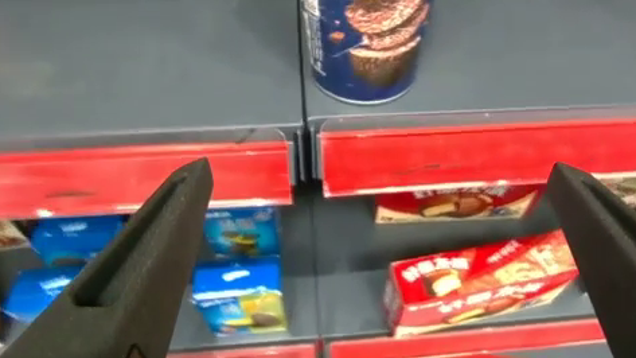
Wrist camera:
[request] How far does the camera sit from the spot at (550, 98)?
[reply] I'd estimate 252 millimeters.
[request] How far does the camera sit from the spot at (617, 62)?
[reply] I'd estimate 269 millimeters.
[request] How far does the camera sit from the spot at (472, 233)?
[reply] I'd estimate 653 millimeters.
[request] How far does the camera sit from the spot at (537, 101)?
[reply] I'd estimate 251 millimeters.
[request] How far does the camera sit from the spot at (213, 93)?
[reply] I'd estimate 263 millimeters.
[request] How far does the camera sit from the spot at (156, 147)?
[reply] I'd estimate 251 millimeters.
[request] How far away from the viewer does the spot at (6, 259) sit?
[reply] The camera is 629 millimeters from the spot at (6, 259).
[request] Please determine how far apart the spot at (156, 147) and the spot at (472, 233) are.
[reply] They're about 527 millimeters apart.
